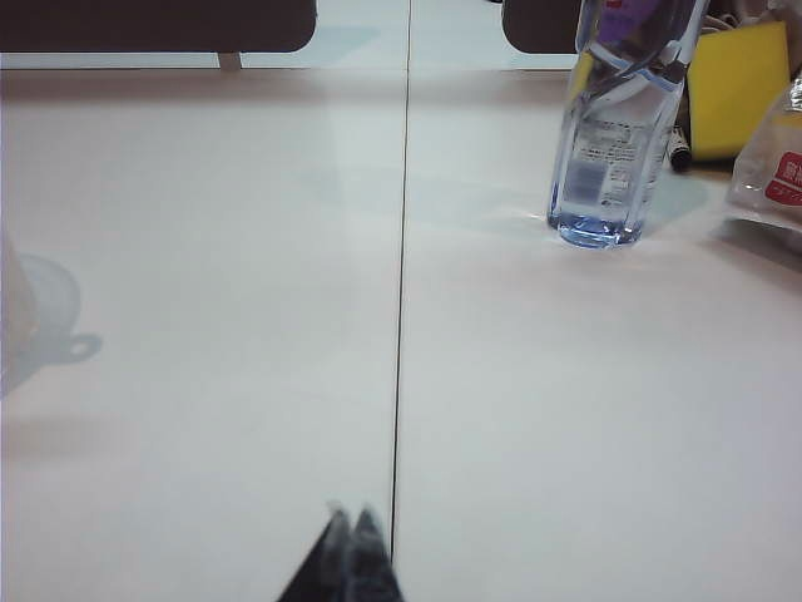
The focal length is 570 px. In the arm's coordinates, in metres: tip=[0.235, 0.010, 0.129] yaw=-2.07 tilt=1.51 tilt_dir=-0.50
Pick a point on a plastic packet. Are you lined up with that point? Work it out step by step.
Plastic packet: pixel (777, 176)
Spot straight below the gripper: below the picture
Error right in the picture: about 0.226 m
Error up in the picture: about 0.273 m
Picture right, in the arm's axes = (cos(yaw), sin(yaw)) = (cos(-2.07), sin(-2.07)) = (-0.479, -0.878)
Picture up, in the arm's axes = (-sin(yaw), cos(yaw)) = (0.878, -0.479)
Move = error right * picture right + error up * picture up = 0.226 * (-0.479, -0.878) + 0.273 * (0.878, -0.479) = (0.131, -0.329) m
New position = tip + move = (0.235, 0.010) + (0.131, -0.329) = (0.366, -0.319) m
Length of the move = sqrt(0.131^2 + (-0.329)^2) = 0.354 m
Lined up (within 0.02 m)? 0.354 >= 0.02, so no
